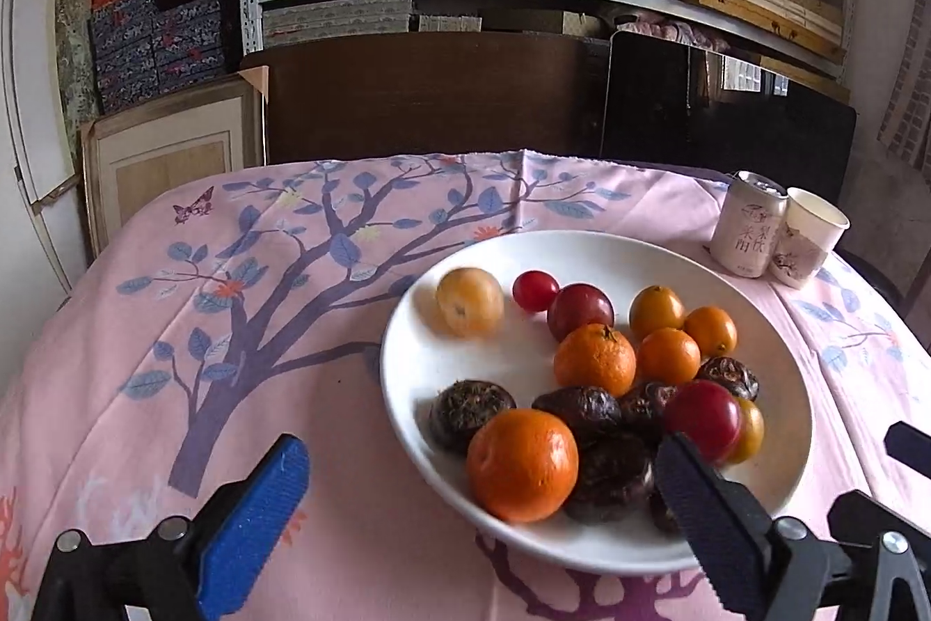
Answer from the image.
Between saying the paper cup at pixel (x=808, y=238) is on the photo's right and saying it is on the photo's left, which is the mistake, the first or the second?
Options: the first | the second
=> the second
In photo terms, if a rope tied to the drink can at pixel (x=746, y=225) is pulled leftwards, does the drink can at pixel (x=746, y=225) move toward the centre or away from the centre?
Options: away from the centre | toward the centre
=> toward the centre
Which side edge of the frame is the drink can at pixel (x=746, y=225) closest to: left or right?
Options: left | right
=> right
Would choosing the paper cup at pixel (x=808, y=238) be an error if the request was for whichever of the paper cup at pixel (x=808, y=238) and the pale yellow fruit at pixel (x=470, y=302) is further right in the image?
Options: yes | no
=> no
